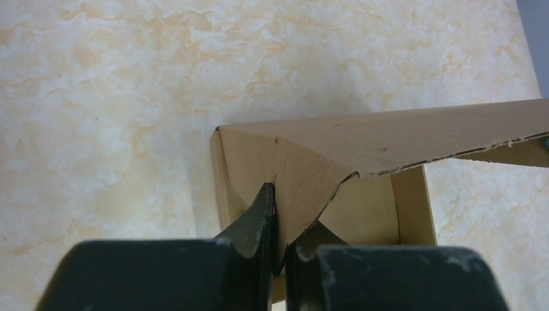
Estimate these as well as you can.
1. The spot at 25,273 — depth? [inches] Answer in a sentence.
The spot at 25,273 appears at a camera distance of 10.7 inches.
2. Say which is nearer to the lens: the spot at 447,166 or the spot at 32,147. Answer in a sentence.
For the spot at 447,166 versus the spot at 32,147, closer to the camera is the spot at 32,147.
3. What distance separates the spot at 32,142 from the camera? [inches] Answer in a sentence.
Looking through the camera, the spot at 32,142 is about 11.2 inches away.
